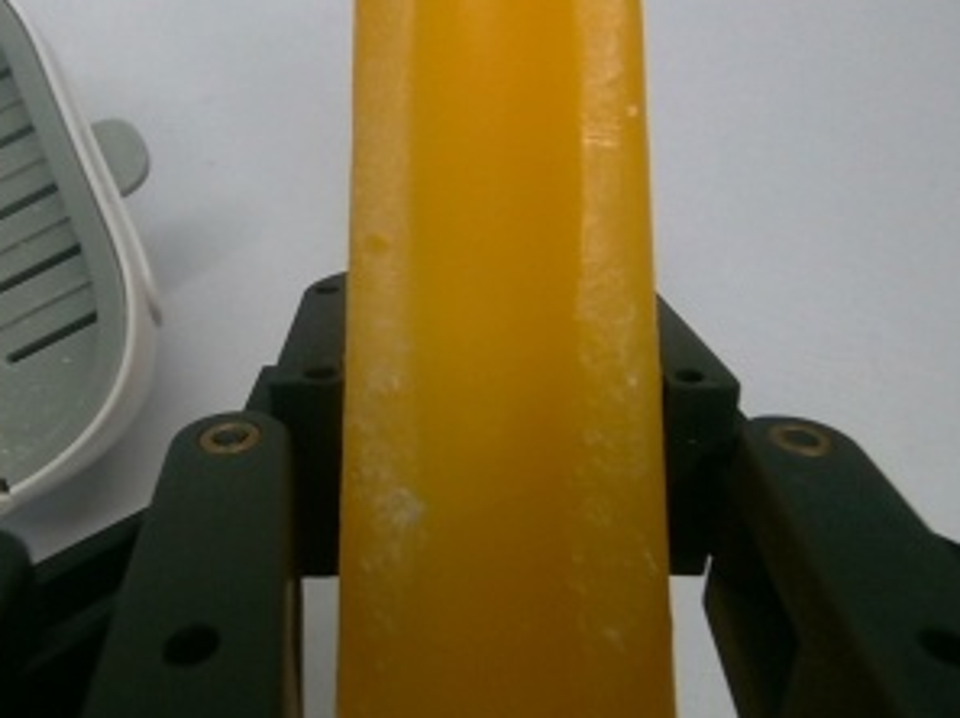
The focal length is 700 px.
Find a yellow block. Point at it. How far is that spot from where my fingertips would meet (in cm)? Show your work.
Where the fingertips would meet: pixel (461, 316), depth ≈ 10.8 cm
Yellow block: pixel (502, 557), depth ≈ 7.1 cm
Ahead = object depth − fingertip depth = 7.1 − 10.8 = -3.7 cm
Right of the fingertips ≈ 0.3 cm
Down from the fingertips ≈ 2.6 cm
Total distance = √(ahead² + right² + down²) = √((-3.7)² + 0.3² + 2.6²) = 4.5 cm
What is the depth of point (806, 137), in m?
0.248
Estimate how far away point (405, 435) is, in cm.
7.3
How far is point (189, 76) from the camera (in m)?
0.217
